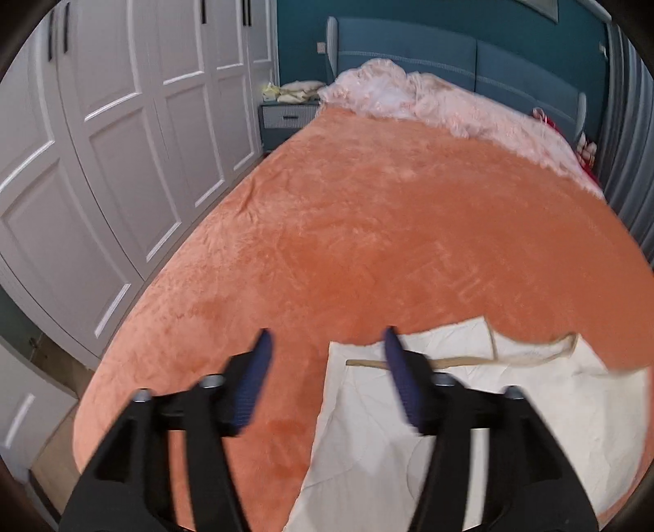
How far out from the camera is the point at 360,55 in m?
1.129

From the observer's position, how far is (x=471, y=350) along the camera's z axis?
0.815ft

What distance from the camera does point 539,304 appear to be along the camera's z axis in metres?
0.313

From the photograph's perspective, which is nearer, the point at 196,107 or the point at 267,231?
the point at 267,231

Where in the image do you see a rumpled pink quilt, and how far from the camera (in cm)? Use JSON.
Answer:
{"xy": [430, 98], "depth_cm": 94.4}

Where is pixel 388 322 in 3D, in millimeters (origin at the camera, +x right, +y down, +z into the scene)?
(76, 70, 303)

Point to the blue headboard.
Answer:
(408, 46)

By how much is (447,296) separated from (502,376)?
144mm

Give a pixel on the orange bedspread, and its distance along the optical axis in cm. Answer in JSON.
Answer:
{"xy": [388, 229], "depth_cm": 42.9}

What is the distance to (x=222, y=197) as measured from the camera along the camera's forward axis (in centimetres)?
133.5

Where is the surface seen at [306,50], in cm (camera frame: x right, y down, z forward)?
(-15.2, -155.4, 132.0)

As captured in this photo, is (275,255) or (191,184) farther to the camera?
(191,184)

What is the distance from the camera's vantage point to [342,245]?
0.395 meters

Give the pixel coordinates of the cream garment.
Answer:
(480, 464)

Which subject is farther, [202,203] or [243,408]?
[202,203]

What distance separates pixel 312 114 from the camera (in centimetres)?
137.5

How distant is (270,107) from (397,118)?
887mm

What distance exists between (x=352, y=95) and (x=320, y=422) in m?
1.303

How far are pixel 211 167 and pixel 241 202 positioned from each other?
924 mm

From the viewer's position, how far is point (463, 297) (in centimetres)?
33.1

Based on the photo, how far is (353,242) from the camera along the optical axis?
0.401m

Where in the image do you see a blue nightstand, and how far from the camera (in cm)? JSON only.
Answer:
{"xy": [287, 118], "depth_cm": 144.0}

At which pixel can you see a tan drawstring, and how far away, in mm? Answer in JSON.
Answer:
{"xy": [469, 360], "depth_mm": 239}
